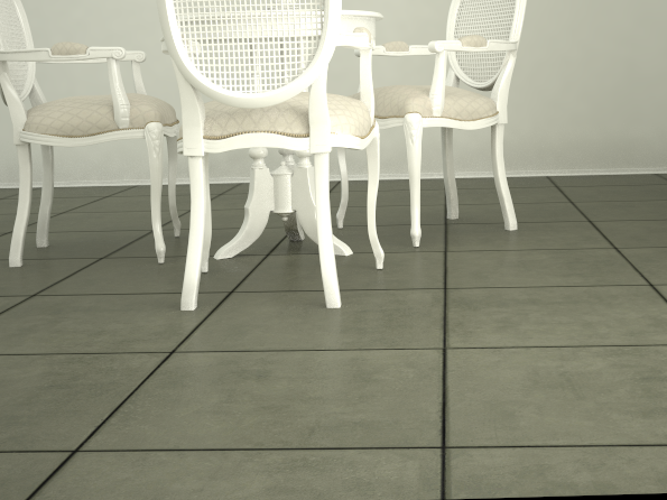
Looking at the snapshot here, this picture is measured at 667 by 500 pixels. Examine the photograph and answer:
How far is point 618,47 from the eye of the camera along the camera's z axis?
5515mm

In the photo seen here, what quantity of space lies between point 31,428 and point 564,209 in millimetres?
2944

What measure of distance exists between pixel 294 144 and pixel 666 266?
1.25m

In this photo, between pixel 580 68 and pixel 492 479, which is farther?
pixel 580 68

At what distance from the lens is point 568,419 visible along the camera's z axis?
5.84 ft

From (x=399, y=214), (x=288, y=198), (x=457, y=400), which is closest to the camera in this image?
(x=457, y=400)

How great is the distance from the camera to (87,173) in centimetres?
600

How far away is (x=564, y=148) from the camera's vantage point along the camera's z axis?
18.6 feet

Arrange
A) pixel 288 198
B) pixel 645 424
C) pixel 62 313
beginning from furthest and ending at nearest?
pixel 288 198, pixel 62 313, pixel 645 424

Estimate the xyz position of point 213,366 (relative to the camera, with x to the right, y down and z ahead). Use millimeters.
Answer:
(-255, 245, 2210)

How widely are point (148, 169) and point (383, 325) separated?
3742 mm

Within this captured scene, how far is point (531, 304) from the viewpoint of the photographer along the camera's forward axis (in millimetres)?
2629

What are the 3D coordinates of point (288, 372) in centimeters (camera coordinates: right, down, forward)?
(-9, 25, 214)

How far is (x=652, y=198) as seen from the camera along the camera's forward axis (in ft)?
14.9

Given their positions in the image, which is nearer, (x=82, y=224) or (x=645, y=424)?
(x=645, y=424)

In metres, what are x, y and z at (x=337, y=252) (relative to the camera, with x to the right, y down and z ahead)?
(0.02, 0.01, 3.44)

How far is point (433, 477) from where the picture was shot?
157 cm

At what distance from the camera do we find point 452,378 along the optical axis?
6.71ft

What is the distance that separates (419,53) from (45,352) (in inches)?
87.0

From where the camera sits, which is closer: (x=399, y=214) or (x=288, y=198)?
(x=288, y=198)

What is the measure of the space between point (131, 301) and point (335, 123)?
770mm

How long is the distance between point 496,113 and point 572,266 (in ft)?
2.72

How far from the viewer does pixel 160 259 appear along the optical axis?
11.2 ft
